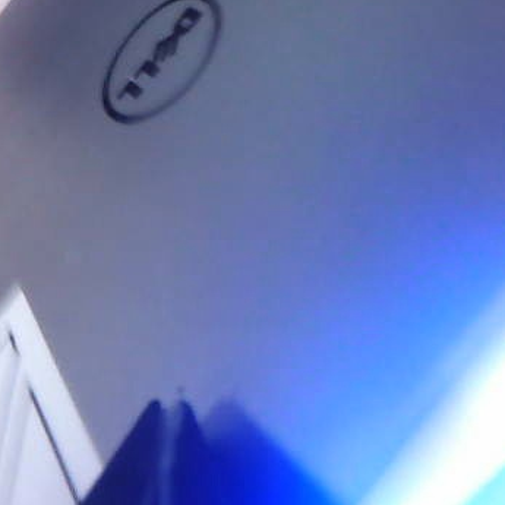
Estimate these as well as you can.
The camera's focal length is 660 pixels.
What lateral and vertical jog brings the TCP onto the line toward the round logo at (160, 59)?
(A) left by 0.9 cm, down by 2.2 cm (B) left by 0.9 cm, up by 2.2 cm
(B) left by 0.9 cm, up by 2.2 cm
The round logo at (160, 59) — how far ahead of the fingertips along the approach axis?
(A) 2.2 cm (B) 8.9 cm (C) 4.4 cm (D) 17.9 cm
(B) 8.9 cm
